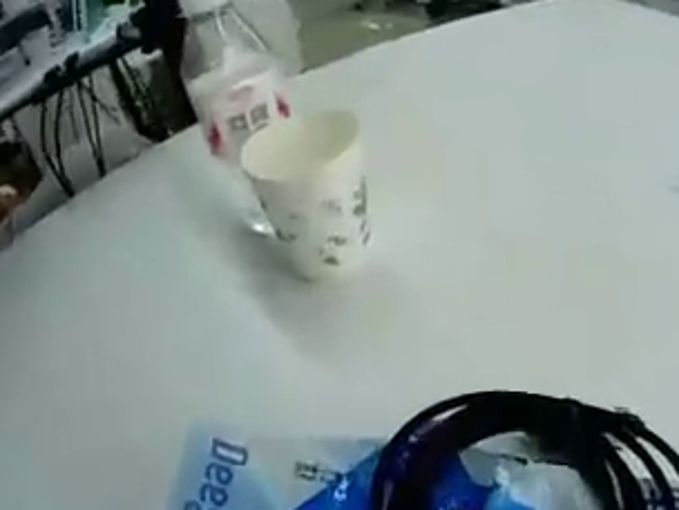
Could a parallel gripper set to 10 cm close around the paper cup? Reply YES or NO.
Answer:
YES.
